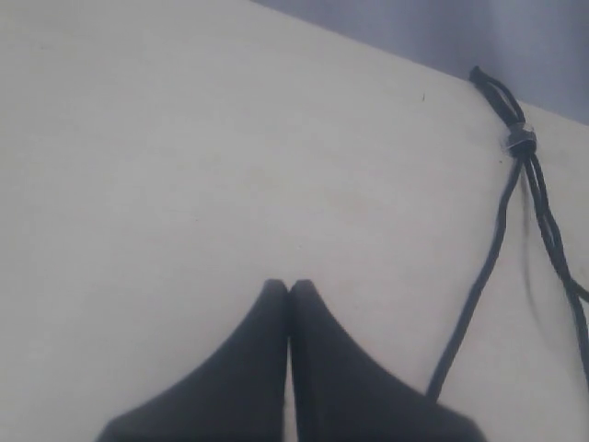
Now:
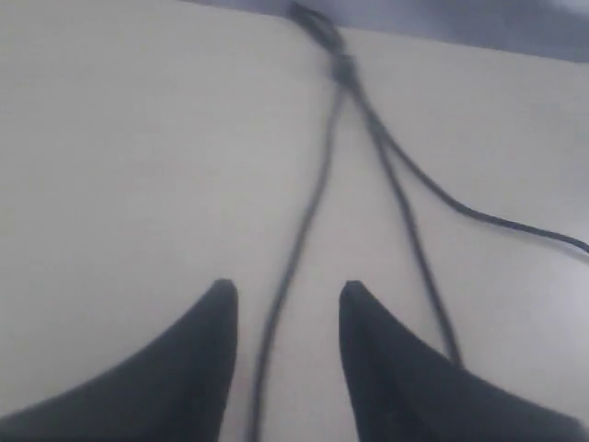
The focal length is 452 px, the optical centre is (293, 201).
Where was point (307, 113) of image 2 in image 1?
[481, 182]
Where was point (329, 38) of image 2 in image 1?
[510, 111]
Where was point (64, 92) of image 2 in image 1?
[268, 114]
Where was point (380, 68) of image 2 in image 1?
[561, 153]
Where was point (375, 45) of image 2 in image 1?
[558, 128]
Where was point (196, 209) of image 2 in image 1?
[365, 250]
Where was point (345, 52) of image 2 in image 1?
[524, 127]
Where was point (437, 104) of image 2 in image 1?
out of view
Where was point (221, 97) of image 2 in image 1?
[399, 147]
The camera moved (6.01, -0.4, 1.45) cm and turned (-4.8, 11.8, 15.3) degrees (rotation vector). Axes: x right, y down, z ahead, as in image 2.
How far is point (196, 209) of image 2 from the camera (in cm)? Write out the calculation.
In image 1: (365, 250)
Lens distortion: small
With the camera's turn undone = (365, 250) rotated by (4.8, -11.8, -15.3) degrees = (277, 204)
Disparity in x = 277 − 196 = 81 px
Pixels from centre = 277 − 293 = -16 px
Depth = (focal length × move right − pixels from centre × move ahead) / disparity = (452 × 6.01 − (-16) × 1.45) / 81 = (2716.52 − (-23.2)) / 81 = 2739.72 / 81 = 33.8 cm
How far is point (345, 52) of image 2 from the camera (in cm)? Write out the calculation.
In image 1: (524, 127)
Lens distortion: small
With the camera's turn undone = (524, 127) rotated by (4.8, -11.8, -15.3) degrees = (391, 51)
Disparity in x = 391 − 345 = 46 px
Pixels from centre = 391 − 293 = 98 px
Depth = (focal length × move right − pixels from centre × move ahead) / disparity = (452 × 6.01 − 98 × 1.45) / 46 = (2716.52 − 142.1) / 46 = 2574.42 / 46 = 56.0 cm
